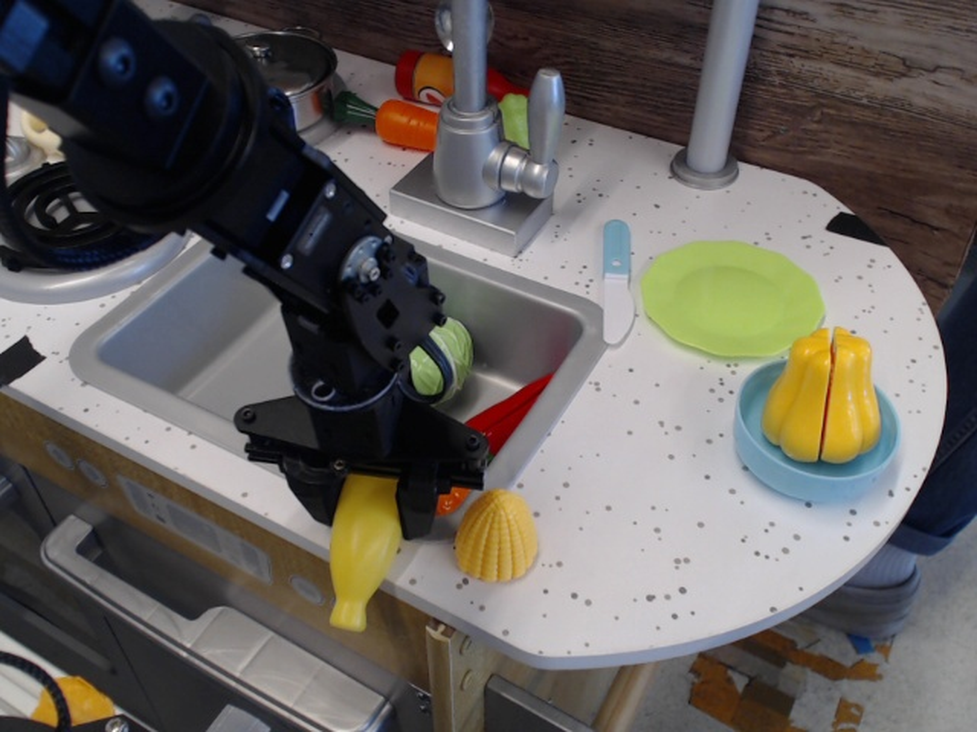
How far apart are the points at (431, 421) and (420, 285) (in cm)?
7.2
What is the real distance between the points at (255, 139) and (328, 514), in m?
0.236
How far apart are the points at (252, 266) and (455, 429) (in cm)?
14.7
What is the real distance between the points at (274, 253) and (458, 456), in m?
0.141
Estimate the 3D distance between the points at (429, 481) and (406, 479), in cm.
1.1
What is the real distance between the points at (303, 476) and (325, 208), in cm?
15.7
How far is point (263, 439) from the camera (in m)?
0.384
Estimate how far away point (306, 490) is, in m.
0.384
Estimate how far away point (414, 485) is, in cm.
37.0
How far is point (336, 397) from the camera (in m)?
0.322
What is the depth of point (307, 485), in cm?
38.0
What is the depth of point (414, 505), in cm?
37.9
